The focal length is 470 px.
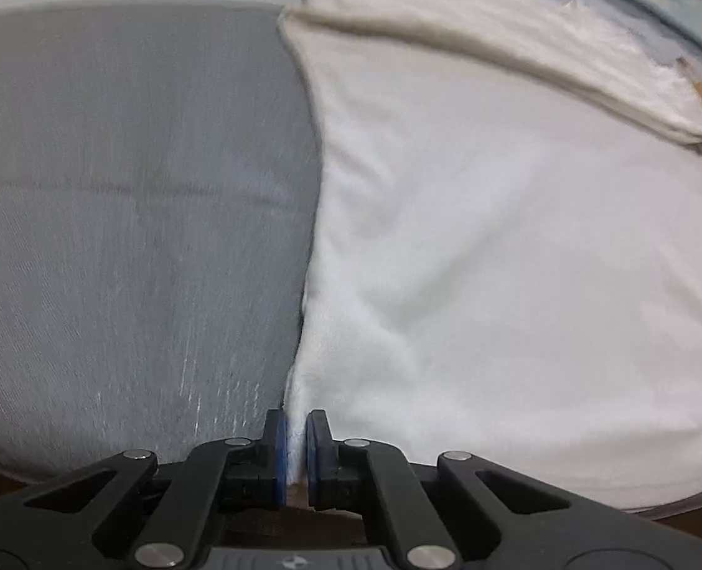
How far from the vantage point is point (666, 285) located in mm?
273

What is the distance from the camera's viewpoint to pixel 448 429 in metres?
0.186

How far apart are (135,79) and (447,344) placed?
0.244 metres

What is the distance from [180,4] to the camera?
300 mm

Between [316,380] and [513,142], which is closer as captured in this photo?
[316,380]

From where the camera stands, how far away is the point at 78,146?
0.221 m

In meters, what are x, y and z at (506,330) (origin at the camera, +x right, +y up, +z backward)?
(0.078, -0.022, -0.222)

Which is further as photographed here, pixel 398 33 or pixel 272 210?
pixel 398 33

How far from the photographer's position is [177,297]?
0.196 metres

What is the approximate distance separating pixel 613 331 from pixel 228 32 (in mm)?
321

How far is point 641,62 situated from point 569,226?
1.365 feet

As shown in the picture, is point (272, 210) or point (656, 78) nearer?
point (272, 210)

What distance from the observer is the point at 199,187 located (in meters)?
0.225

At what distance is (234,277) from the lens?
207 millimetres

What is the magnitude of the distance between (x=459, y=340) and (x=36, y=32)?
0.373 m

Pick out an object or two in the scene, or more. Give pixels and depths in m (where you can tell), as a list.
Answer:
- grey mat [61,217]: 0.200 m
- white garment [510,266]: 0.241 m
- thick band [498,42]

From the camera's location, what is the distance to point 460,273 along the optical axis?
0.230 meters

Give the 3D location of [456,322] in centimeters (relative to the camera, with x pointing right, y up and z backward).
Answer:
(5.1, -1.7, -21.7)
